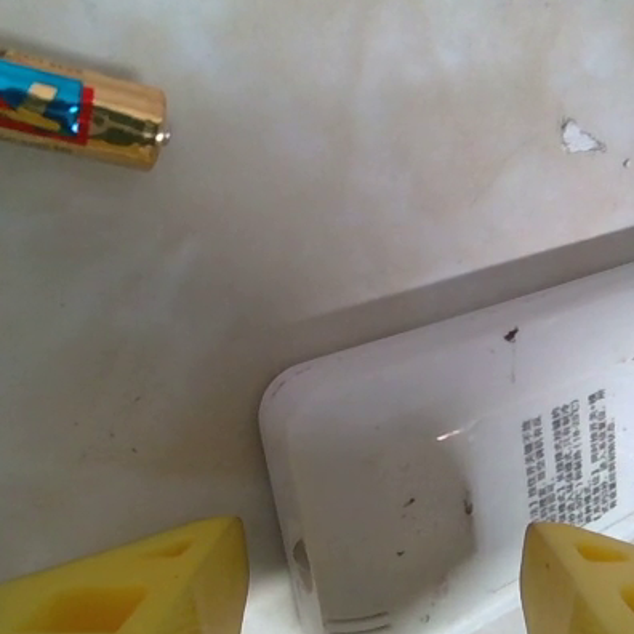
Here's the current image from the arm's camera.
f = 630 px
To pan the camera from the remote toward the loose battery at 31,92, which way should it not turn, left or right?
right

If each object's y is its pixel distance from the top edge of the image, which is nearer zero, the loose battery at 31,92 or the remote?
the loose battery

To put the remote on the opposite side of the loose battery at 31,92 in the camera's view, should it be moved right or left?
left

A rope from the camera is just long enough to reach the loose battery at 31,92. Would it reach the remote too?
no

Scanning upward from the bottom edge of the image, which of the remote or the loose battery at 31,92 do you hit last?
the loose battery

